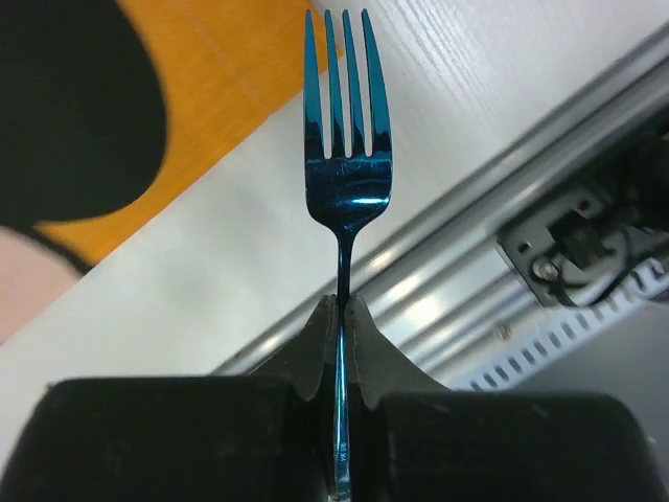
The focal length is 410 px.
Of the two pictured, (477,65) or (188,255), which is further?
(188,255)

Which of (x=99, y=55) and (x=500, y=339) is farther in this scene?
(x=500, y=339)

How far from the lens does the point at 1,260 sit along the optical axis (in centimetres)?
21.3

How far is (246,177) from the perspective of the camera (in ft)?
0.69

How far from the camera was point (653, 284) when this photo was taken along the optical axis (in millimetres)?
272

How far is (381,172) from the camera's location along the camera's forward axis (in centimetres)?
12.3

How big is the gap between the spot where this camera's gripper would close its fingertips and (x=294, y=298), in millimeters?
105

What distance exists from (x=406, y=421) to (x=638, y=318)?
32.6 centimetres

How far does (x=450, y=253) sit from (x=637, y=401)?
22.1 cm

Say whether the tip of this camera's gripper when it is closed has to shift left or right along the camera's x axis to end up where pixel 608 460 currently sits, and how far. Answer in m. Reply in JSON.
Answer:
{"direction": "right", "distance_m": 0.019}

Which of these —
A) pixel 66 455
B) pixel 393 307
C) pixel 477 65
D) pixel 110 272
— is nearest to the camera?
pixel 66 455

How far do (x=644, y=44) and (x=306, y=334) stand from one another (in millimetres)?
229

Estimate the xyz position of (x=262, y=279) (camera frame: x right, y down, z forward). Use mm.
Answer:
(-45, 17, 241)

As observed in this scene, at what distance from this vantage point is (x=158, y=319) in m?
0.24

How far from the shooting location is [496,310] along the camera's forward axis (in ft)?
0.87

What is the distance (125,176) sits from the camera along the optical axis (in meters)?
0.20

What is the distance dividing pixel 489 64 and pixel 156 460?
0.22 m

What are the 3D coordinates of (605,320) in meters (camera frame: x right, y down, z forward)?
(0.184, 0.048, 0.280)

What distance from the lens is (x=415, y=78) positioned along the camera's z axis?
0.20m

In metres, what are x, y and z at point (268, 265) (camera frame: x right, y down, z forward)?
(-0.042, 0.008, 0.237)

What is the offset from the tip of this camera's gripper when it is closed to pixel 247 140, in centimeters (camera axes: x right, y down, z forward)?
(-4.7, -7.4, 5.4)

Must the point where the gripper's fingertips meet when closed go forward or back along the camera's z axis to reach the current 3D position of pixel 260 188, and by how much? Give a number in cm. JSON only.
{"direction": "forward", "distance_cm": 6.6}

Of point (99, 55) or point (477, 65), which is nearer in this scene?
point (99, 55)

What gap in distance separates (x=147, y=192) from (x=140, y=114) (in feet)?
0.13

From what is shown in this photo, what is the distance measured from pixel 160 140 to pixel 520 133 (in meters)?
0.18

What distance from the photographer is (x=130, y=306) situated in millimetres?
238

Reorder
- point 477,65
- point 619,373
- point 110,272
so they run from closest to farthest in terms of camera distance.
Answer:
point 477,65
point 110,272
point 619,373
